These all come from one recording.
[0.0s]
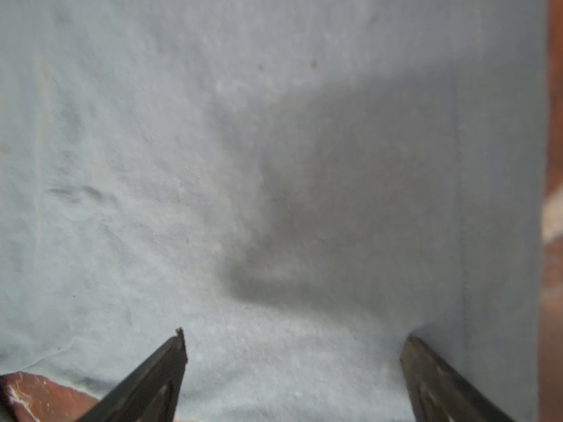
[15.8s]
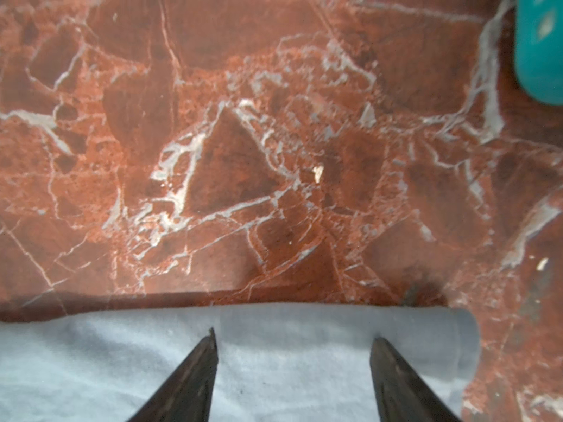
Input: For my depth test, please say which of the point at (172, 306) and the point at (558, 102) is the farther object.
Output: The point at (172, 306).
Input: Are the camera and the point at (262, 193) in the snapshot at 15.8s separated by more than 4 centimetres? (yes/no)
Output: Yes.
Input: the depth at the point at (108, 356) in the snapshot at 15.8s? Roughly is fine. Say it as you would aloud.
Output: Eleven centimetres.
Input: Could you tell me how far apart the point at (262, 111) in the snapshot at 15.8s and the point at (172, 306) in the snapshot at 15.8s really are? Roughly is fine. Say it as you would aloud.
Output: Nine centimetres.
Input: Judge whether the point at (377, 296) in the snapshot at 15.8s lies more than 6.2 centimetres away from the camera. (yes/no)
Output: Yes.
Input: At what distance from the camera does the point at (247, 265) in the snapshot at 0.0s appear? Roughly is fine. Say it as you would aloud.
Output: Eleven centimetres.
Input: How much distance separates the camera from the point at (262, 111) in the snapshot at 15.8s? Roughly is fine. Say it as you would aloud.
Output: Ten centimetres.
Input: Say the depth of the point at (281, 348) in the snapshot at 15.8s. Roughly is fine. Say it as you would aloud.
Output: Ten centimetres.
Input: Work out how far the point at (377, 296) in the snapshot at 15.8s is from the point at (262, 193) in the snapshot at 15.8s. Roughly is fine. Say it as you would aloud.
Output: Seven centimetres.
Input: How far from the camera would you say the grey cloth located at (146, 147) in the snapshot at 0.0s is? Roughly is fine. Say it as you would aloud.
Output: Eleven centimetres.
